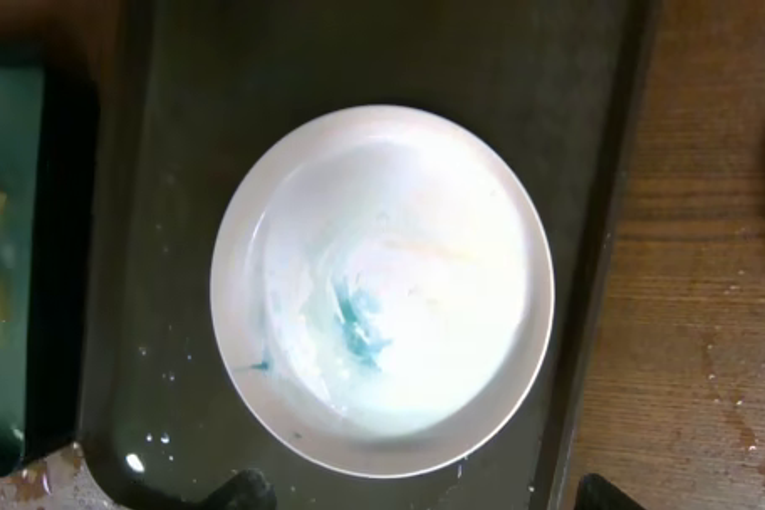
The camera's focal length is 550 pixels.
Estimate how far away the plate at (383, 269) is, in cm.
28.6
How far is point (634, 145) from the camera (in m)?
0.25
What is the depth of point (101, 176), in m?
0.35
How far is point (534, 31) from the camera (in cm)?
26.7
